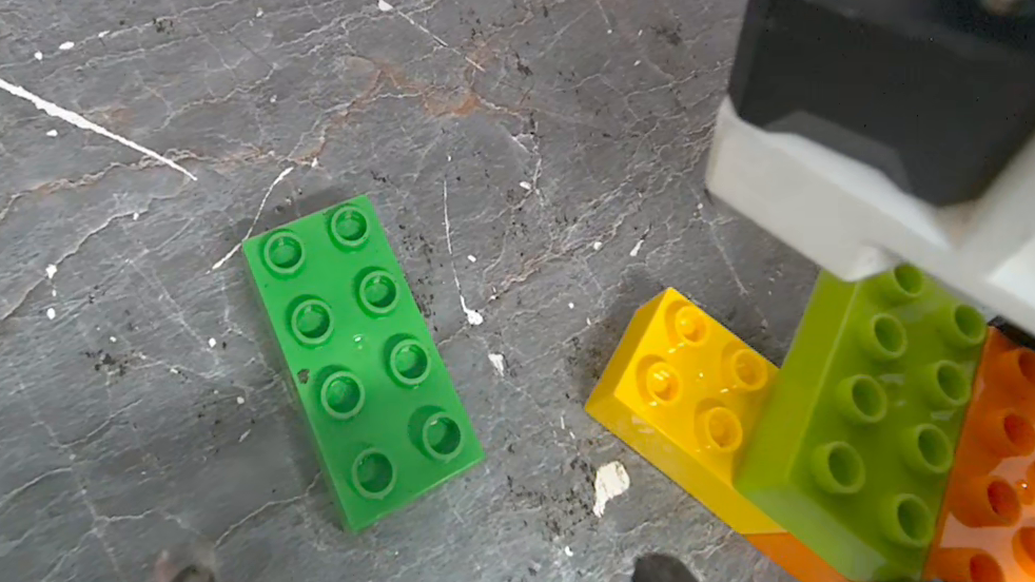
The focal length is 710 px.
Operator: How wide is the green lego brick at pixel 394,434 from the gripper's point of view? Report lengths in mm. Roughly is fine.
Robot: I'd estimate 31 millimeters.
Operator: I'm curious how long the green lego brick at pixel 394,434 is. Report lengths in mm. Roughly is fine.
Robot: It's about 63 millimeters long.
